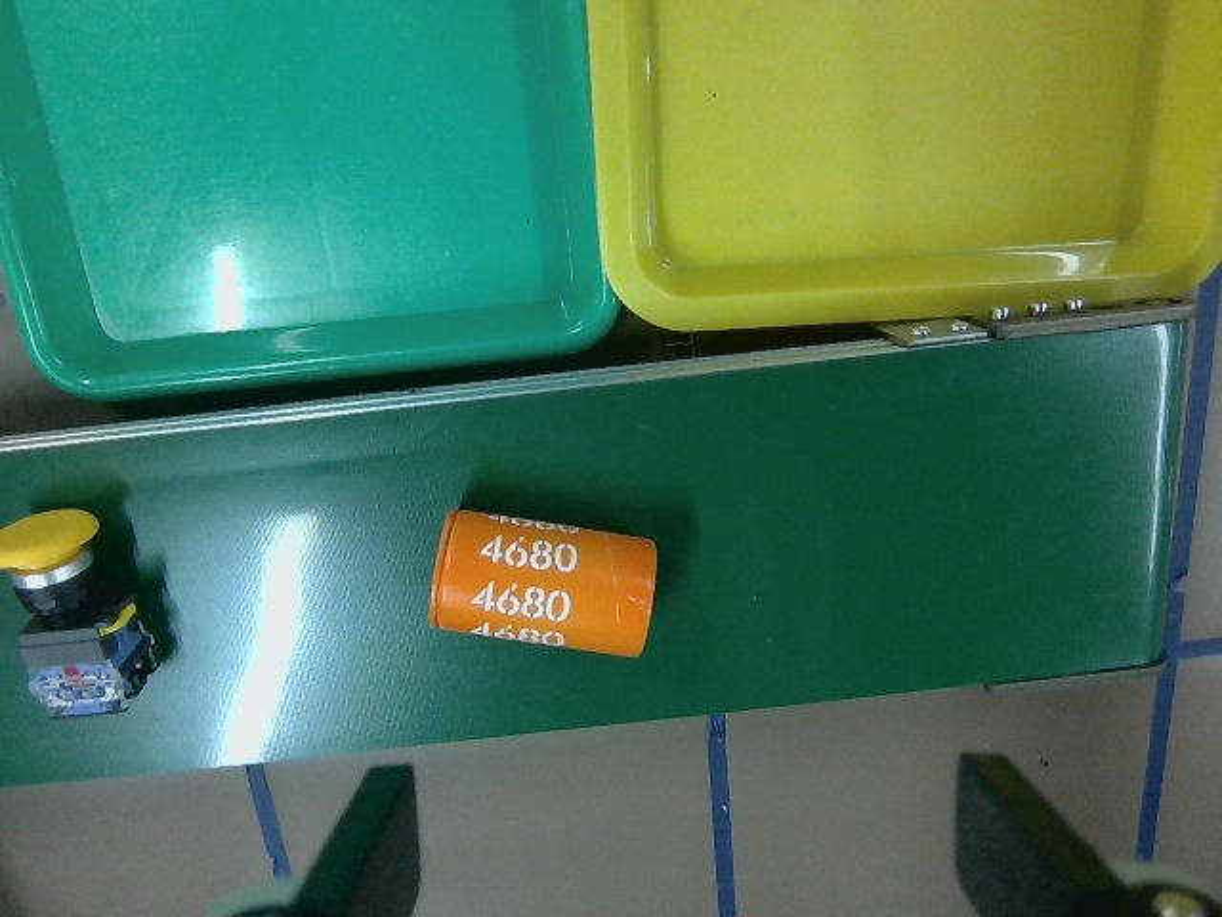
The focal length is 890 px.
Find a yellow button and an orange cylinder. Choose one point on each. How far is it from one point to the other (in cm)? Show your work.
Yellow button: pixel (44, 539), depth ≈ 33.1 cm
Orange cylinder: pixel (527, 581), depth ≈ 32.9 cm
Offset in the image plane ≈ 18.2 cm
Depth offset = 33.1 − 32.9 = 0.2 cm
Total distance = √(offset in the image plane² + depth offset²) = √(18.2² + 0.2²) = 18.2 cm
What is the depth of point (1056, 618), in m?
0.372
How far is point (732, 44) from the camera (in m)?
0.362
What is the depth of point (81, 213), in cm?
37.5
